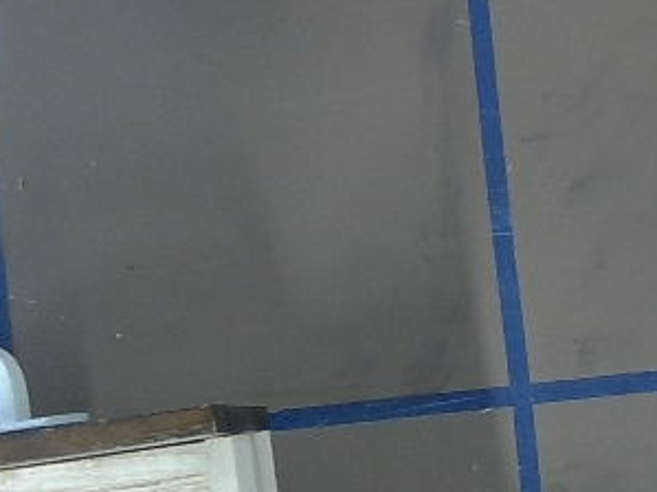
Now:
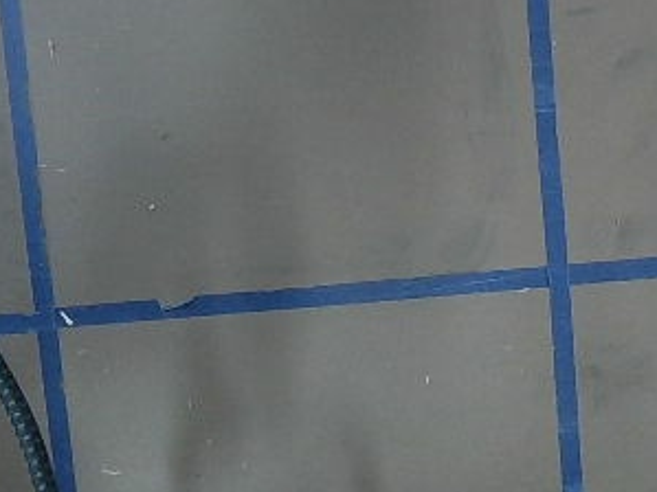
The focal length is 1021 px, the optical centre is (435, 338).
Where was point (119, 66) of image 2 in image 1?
[87, 202]
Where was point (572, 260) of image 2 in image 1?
[534, 379]
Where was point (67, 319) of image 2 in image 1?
hidden
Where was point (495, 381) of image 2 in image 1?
out of view
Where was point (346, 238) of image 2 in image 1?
[310, 363]
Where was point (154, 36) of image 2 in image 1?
[121, 172]
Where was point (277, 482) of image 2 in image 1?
out of view
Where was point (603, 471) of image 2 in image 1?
out of view
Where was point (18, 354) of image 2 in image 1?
out of view
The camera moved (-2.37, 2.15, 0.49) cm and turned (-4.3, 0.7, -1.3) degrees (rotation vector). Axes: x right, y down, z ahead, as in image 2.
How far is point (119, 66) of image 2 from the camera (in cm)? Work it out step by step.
In image 1: (87, 202)
Lens distortion: small
Corrected for the turn = (87, 202) rotated by (4.3, -0.7, 1.3) degrees = (72, 114)
Disparity in y = 114 - 66 = 48 px
Pixels from centre = 114 - 338 = -224 px
Depth = (focal length * move down - pixels from centre * move ahead) / disparity = (1021 * 2.15 - (-224) * 0.49) / 48 = (2195.15 - (-109.76)) / 48 = 2304.91 / 48 = 48.0 cm
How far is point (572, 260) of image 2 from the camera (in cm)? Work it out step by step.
In image 1: (534, 379)
Lens distortion: small
Corrected for the turn = (534, 379) rotated by (4.3, -0.7, 1.3) degrees = (521, 304)
Disparity in x = 521 - 572 = -51 px
Pixels from centre = 521 - 435 = 86 px
Depth = (focal length * move right - pixels from centre * move ahead) / disparity = (1021 * (-2.37) - 86 * 0.49) / (-51) = (-2419.77 - 42.14) / (-51) = -2461.91 / (-51) = 48.3 cm
